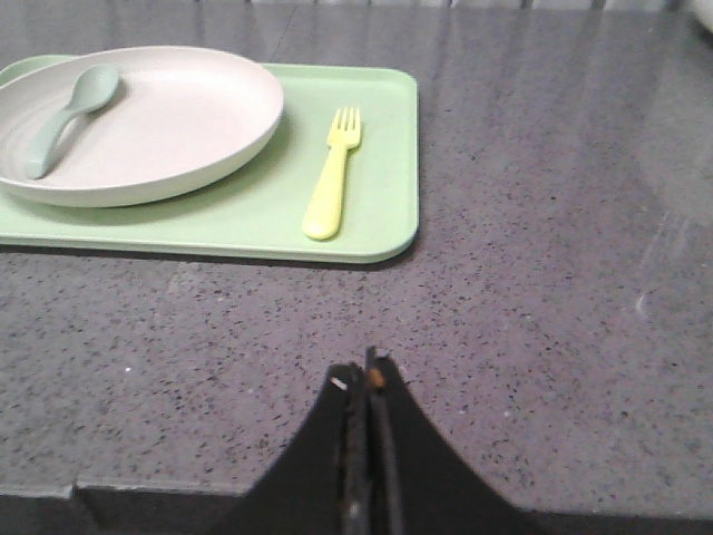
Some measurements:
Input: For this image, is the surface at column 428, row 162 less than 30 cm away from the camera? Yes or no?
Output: No
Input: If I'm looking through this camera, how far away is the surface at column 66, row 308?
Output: 29.6 cm
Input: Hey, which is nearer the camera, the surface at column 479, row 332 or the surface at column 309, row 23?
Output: The surface at column 479, row 332
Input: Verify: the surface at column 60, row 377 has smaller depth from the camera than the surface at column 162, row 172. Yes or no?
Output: Yes
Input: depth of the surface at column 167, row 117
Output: 45.8 cm
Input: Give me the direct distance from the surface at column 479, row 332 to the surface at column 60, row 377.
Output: 20.4 cm
